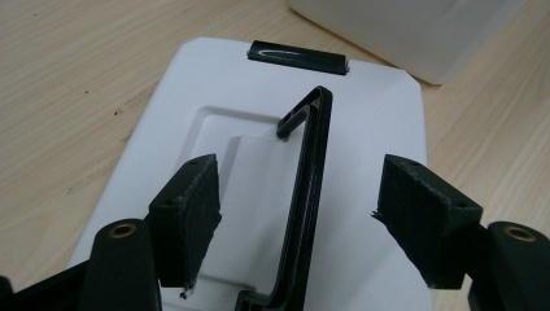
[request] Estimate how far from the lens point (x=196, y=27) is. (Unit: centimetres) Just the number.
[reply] 25
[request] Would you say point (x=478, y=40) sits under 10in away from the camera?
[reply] Yep.
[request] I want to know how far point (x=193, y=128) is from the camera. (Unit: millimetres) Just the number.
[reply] 173
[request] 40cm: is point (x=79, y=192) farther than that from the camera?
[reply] Nope.
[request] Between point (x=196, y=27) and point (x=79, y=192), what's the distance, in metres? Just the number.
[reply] 0.16
